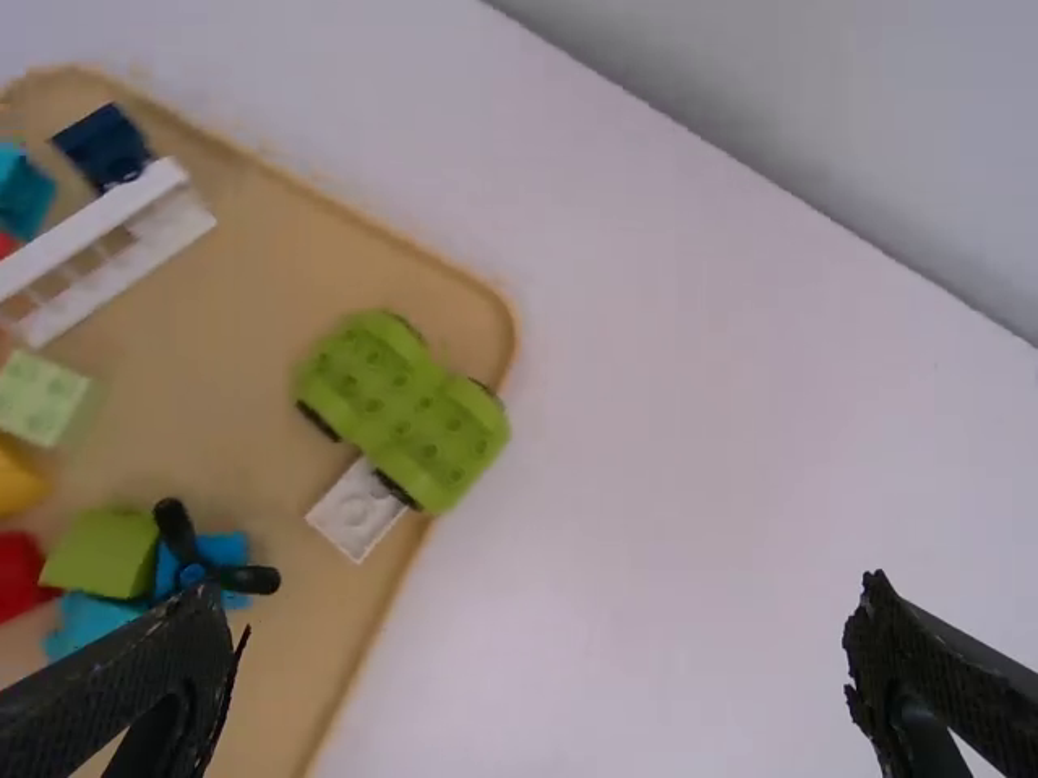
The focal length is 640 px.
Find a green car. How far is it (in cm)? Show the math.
Position in the image: (403, 409)
Edge pixels: (323, 338), (481, 474)
Size in the image = sqrt((481 - 323)^2 + (474 - 338)^2) = 208 px
Real size ≈ 9.8 cm
Depth = focal length * real size / size in the image = 640 * 9.8 / 208 = 30.2 cm
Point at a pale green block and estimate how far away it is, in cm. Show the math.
Position in the image: (41, 399)
Edge pixels: (20, 440), (53, 362)
Size in the image = sqrt((53 - 20)^2 + (440 - 362)^2) = 85 px
Real size ≈ 3.4 cm
Depth = focal length * real size / size in the image = 640 * 3.4 / 85 = 25.6 cm
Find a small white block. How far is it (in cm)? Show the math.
Position in the image: (356, 509)
Edge pixels: (331, 486), (383, 534)
Size in the image = sqrt((383 - 331)^2 + (534 - 486)^2) = 71 px
Real size ≈ 3.3 cm
Depth = focal length * real size / size in the image = 640 * 3.3 / 71 = 29.7 cm
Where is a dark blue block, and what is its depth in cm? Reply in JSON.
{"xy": [106, 146], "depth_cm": 27.3}
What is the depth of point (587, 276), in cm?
34.8
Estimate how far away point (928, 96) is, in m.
0.313
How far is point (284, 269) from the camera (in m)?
0.310
